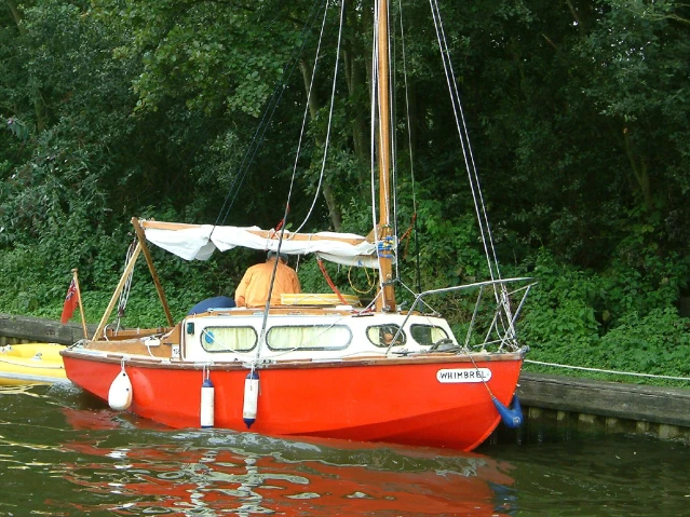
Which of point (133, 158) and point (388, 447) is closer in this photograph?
point (388, 447)

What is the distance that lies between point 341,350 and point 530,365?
4.34m

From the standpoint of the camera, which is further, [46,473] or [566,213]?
[566,213]

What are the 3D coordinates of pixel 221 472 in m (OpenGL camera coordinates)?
(-1.35, -2.34, -11.33)

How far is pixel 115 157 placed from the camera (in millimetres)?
25975

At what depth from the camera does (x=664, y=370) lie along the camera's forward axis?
14908 millimetres

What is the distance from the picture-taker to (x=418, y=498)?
1051 cm

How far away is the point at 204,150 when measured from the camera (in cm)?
2475

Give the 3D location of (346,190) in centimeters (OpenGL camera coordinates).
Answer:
(2, 136, -2071)

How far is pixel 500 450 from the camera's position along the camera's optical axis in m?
13.2

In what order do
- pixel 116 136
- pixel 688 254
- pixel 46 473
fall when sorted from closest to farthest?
pixel 46 473
pixel 688 254
pixel 116 136

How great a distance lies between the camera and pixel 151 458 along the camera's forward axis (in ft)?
39.5

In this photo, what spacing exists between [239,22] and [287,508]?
11.0 metres

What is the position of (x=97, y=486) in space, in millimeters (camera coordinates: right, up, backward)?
(-2566, -2364, -10721)

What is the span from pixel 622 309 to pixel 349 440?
696cm

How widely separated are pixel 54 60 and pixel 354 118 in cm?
1036

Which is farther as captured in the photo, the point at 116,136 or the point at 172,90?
the point at 116,136

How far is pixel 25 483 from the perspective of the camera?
1076 centimetres

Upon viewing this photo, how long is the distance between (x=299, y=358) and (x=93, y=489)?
9.98 feet

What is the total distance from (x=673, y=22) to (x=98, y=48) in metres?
15.3

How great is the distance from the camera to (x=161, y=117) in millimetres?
25796

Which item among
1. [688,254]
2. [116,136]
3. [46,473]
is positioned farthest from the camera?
[116,136]

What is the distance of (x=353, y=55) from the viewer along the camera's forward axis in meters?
20.6
